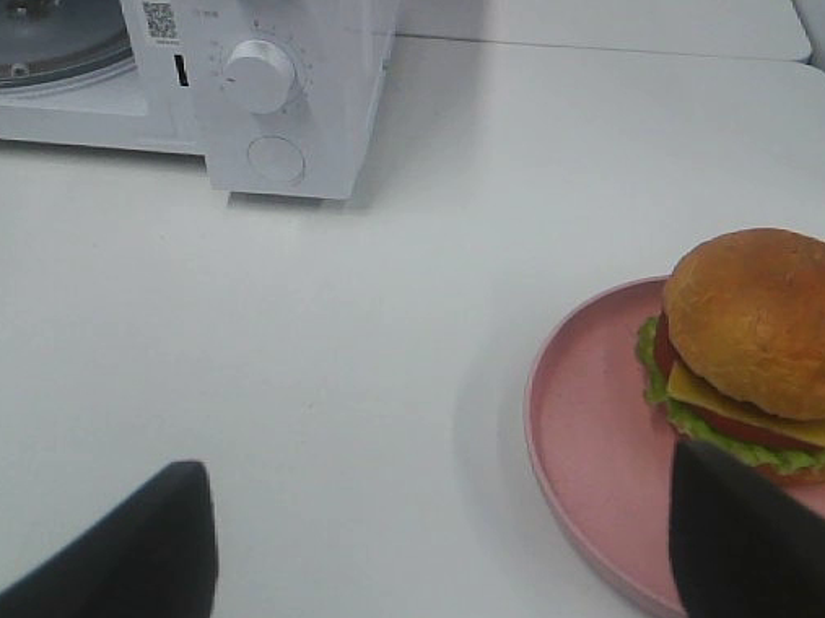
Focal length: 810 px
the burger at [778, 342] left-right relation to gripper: right
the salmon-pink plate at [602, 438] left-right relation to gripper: right
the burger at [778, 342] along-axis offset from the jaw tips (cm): 22.6
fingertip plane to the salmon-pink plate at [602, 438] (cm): 26.8
